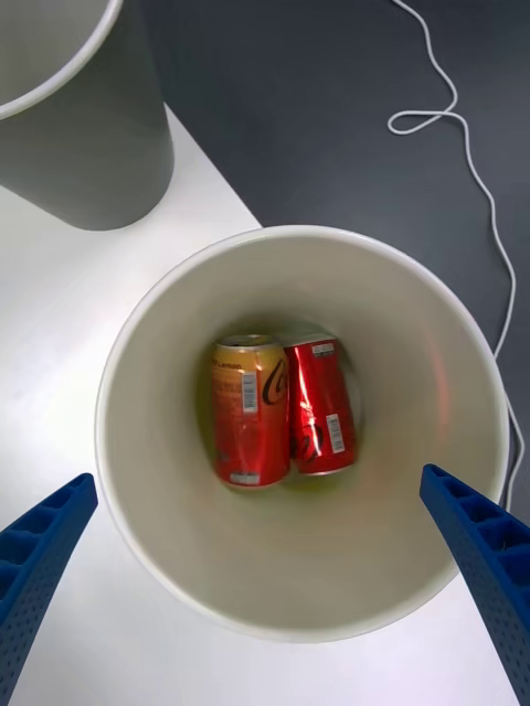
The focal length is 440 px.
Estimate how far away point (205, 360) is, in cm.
36.3
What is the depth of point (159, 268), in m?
0.468
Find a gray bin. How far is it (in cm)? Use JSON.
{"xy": [94, 166], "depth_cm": 32.0}
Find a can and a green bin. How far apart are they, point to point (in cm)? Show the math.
Can: at (250, 415), depth ≈ 33.6 cm
Green bin: at (144, 531), depth ≈ 22.6 cm
Offset across the image ≈ 7.0 cm
Depth offset = 33.6 − 22.6 = 11.0 cm
Distance = √(offset across the image² + depth offset²) = √(7.0² + 11.0²) = 13.0 cm
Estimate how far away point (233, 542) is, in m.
0.284
